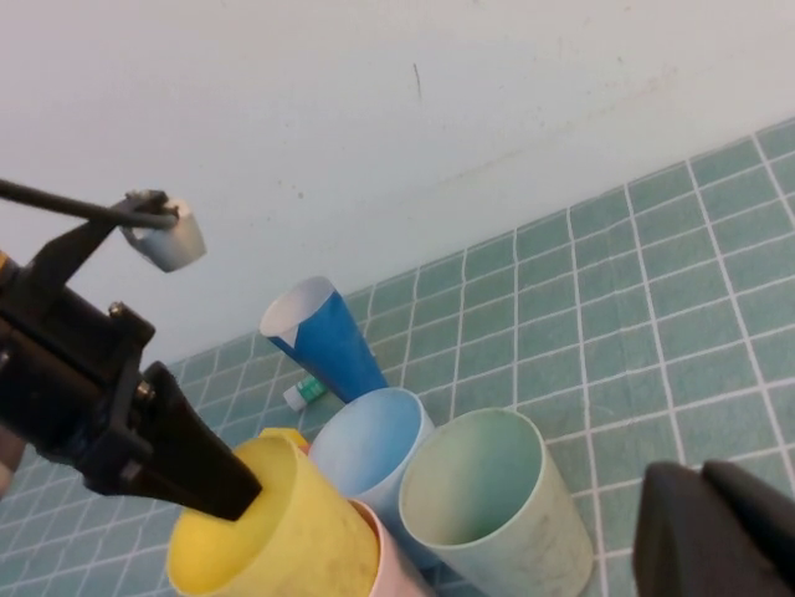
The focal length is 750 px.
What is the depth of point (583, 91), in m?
0.598
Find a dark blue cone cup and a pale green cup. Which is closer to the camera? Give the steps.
Dark blue cone cup: pixel (329, 342), depth: about 49.3 cm
Pale green cup: pixel (491, 499), depth: about 42.3 cm
Depths: 42.3 < 49.3
Closer to the camera: pale green cup
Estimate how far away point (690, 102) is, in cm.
59.2
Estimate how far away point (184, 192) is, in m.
0.716
